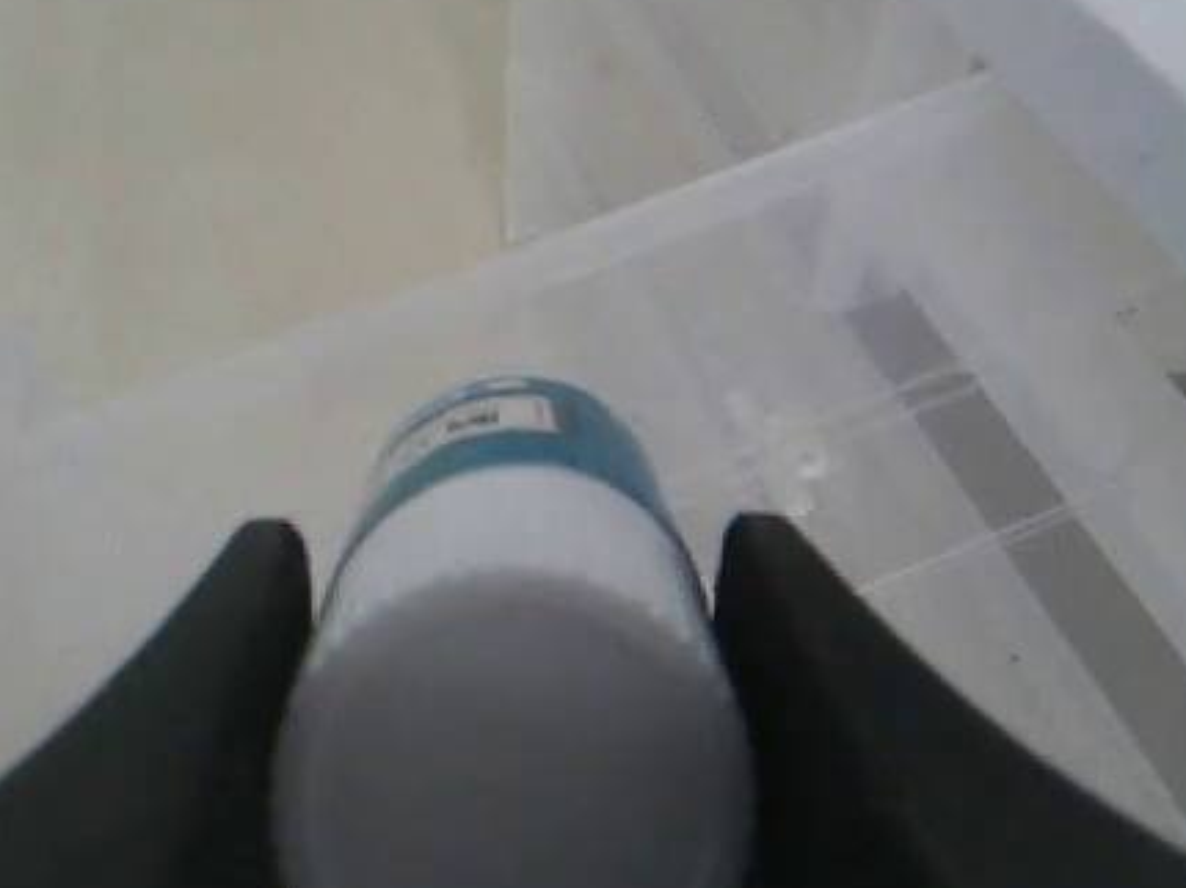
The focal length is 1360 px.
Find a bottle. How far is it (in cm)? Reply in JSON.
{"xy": [508, 671], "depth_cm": 9.1}
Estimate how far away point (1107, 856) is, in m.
0.070
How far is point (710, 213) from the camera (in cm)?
17.5
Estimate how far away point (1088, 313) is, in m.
0.214
